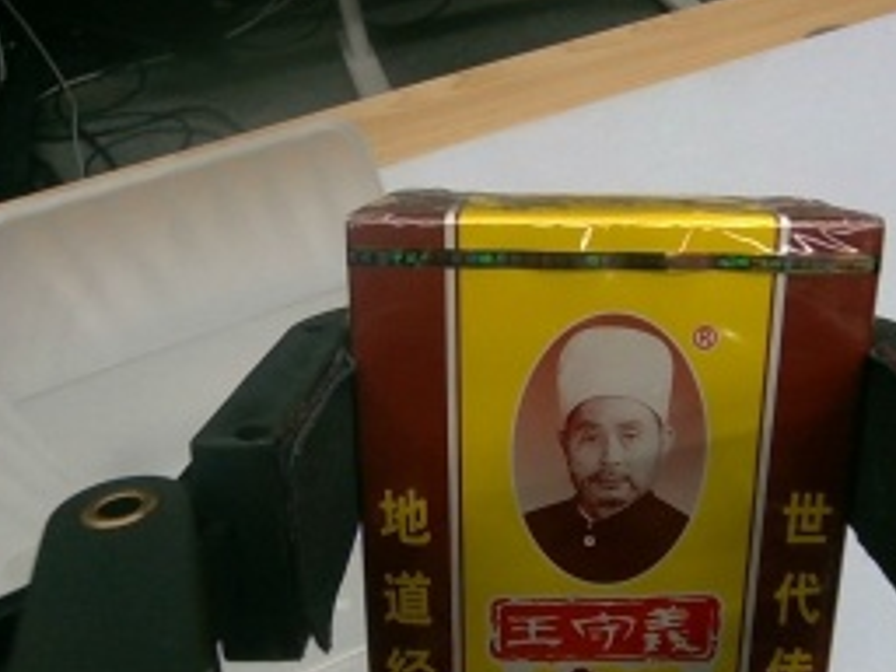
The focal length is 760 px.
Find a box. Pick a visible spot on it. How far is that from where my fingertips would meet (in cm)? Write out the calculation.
Where the fingertips would meet: pixel (590, 369), depth ~ 11.4 cm
Box: pixel (614, 344), depth ~ 8.4 cm
Forward = object depth - fingertip depth = 8.4 - 11.4 = -3.0 cm
Right of the fingertips ~ 0.0 cm
Down from the fingertips ~ -0.5 cm
Total distance = sqrt(forward**2 + right**2 + down**2) = sqrt((-3.0)**2 + 0.0**2 + (-0.5)**2) = 3.0 cm
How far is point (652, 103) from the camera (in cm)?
38.0
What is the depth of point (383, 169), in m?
0.358
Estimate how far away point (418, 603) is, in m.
0.090
